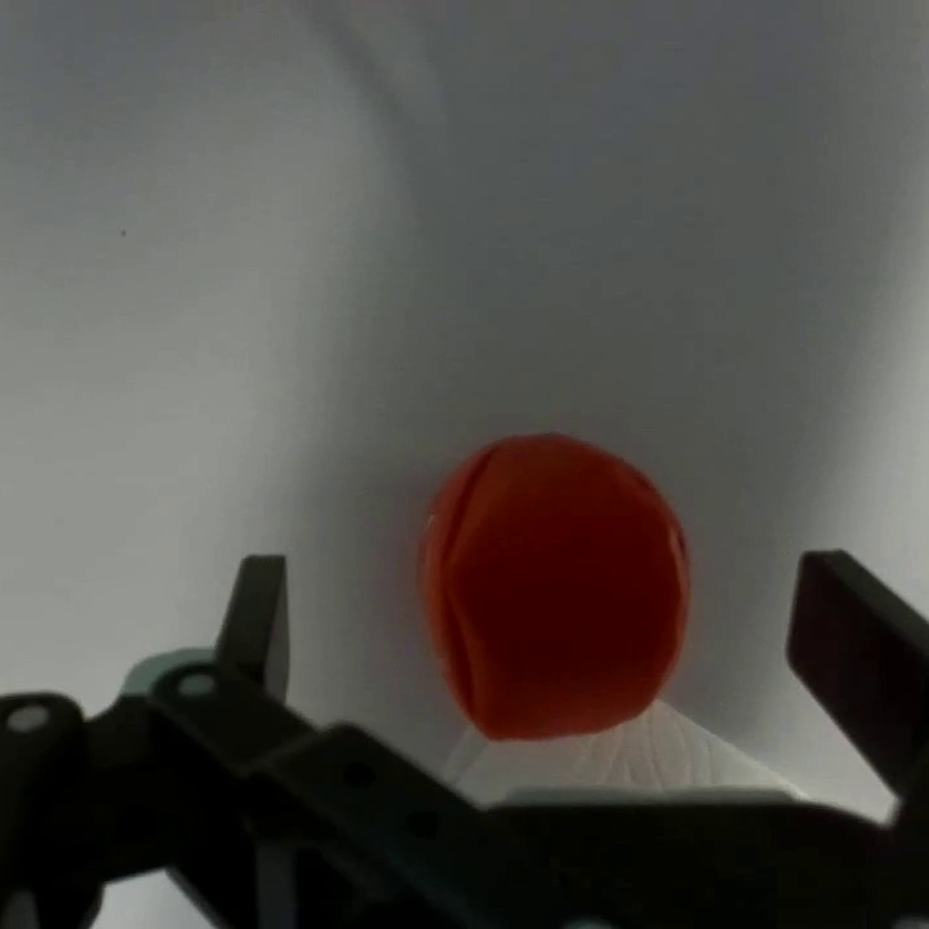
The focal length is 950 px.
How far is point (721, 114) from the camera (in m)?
0.204
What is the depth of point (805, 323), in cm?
20.8
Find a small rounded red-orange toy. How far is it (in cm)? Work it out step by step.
Location: (555, 572)
Edges: (537, 435), (574, 733)
Size in the image = √((574 − 537)² + (733 − 435)²) = 300 px
Actual size ≈ 5.7 cm
Depth = focal length × actual size / size in the image = 950 × 5.7 / 300 = 18.1 cm
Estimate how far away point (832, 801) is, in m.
0.215
